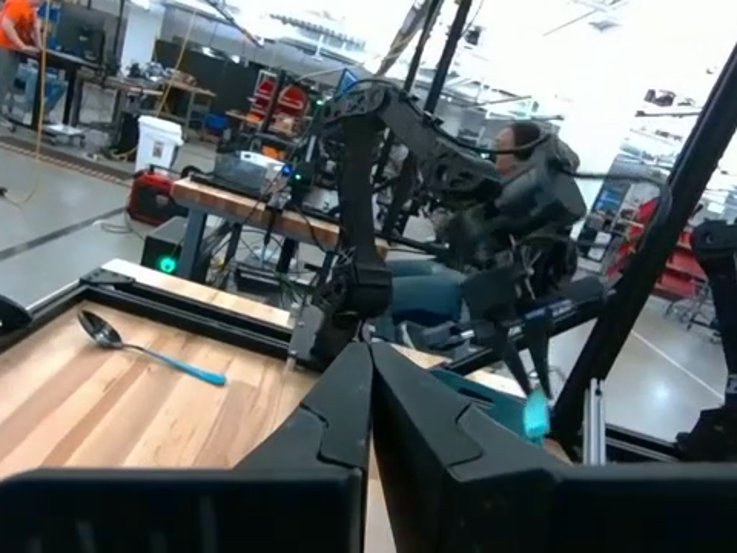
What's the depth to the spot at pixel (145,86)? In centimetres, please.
468.4 centimetres

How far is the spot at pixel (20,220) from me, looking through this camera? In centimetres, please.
303.7 centimetres

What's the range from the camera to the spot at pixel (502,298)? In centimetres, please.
51.7 centimetres

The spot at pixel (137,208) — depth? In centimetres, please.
346.7 centimetres

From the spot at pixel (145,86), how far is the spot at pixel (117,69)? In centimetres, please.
28.9 centimetres

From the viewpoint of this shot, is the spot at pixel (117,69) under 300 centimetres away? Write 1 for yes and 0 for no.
0

